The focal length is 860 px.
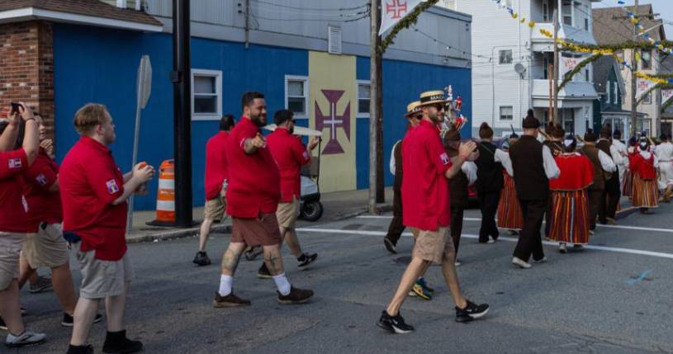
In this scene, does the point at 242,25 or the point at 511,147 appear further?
the point at 242,25

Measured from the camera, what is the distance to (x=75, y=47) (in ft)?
53.2

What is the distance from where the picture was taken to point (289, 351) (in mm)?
6385

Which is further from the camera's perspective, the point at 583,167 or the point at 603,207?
the point at 603,207

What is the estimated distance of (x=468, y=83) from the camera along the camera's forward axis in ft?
98.3

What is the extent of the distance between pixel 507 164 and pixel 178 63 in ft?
20.8

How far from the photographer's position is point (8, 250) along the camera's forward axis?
20.5ft

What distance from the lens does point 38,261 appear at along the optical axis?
23.7ft

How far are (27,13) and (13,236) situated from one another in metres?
9.67

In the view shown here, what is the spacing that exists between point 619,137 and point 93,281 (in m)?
13.3

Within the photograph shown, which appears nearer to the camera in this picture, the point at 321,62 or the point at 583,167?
the point at 583,167

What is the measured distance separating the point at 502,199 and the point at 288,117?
4991 mm

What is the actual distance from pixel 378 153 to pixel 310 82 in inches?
180

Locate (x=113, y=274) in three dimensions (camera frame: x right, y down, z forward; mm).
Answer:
(-1527, 671, 6034)

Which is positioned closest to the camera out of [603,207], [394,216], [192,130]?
[394,216]

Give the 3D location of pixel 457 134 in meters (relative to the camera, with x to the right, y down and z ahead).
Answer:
(1.51, -0.53, 10.69)

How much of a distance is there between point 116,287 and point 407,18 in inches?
521

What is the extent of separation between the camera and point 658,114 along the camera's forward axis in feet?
156

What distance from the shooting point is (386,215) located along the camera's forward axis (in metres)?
17.2

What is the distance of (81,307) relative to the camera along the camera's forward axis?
5.99m

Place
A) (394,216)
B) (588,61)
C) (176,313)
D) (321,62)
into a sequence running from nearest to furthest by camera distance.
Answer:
(176,313)
(394,216)
(321,62)
(588,61)

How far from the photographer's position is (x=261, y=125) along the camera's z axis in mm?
8205

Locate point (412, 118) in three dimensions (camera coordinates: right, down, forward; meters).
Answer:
(0.71, -0.54, 7.99)
